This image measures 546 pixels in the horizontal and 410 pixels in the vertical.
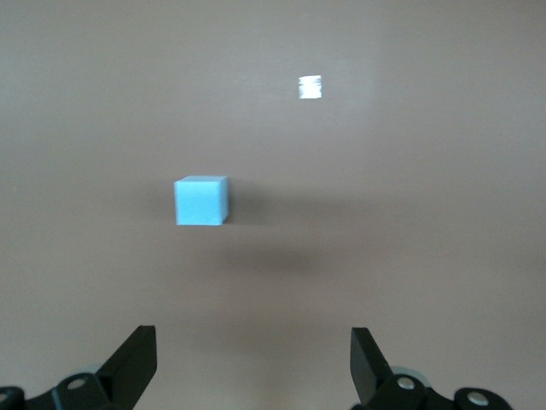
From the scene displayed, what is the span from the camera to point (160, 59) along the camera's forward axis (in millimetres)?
460

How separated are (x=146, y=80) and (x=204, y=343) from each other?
42.8cm

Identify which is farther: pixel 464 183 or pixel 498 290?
pixel 498 290

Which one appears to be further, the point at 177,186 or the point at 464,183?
the point at 464,183

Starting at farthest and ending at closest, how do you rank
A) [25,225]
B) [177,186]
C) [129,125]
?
[25,225] → [129,125] → [177,186]

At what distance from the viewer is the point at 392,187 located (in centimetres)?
49.4

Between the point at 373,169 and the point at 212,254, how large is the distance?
28.0 centimetres

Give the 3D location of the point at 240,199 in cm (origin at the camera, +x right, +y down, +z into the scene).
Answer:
(-5.4, -1.4, 50.5)

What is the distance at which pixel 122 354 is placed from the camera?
122 mm

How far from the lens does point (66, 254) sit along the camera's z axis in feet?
1.75

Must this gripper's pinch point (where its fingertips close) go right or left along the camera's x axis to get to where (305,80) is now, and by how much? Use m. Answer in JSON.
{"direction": "right", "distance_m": 0.053}

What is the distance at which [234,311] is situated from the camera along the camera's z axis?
1.796 ft

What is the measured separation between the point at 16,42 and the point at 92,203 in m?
0.24

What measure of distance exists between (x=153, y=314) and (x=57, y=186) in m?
0.25

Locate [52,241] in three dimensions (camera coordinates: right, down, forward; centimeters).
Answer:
(-35.9, 5.2, 52.7)

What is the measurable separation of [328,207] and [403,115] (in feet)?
0.56

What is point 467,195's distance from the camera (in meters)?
0.49

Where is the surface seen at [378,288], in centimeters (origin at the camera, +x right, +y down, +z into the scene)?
(16.5, 12.8, 53.1)

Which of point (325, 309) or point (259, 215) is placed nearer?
point (259, 215)

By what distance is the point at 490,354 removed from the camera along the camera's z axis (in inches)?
21.78

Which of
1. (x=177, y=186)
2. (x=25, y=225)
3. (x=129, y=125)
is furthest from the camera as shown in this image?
(x=25, y=225)

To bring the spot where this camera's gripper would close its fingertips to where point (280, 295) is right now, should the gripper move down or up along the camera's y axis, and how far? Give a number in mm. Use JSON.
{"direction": "down", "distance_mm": 80}

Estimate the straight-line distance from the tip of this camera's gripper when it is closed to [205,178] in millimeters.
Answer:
348

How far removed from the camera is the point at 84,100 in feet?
1.56

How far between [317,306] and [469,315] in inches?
9.84

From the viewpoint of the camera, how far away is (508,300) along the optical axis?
530mm

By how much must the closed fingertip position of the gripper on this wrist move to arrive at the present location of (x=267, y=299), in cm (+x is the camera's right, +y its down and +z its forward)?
(-0.3, 8.6, 37.7)
